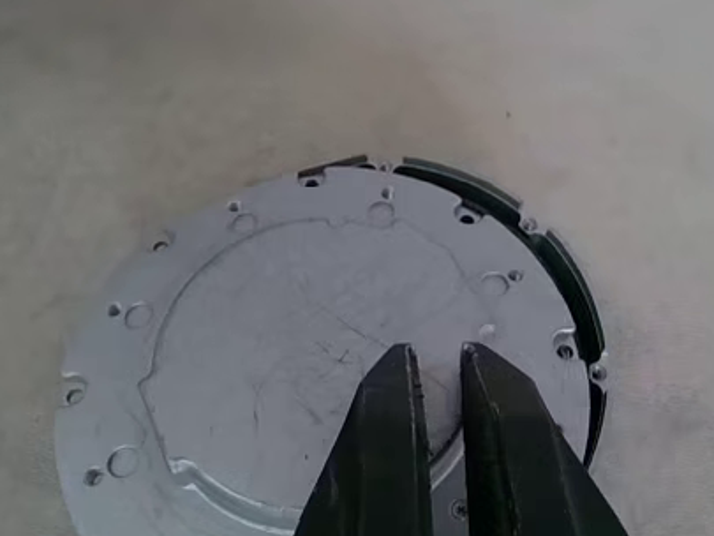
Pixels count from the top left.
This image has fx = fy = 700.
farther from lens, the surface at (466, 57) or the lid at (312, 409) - the surface at (466, 57)
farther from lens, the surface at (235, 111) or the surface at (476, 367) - the surface at (235, 111)
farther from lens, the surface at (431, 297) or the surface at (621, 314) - the surface at (621, 314)
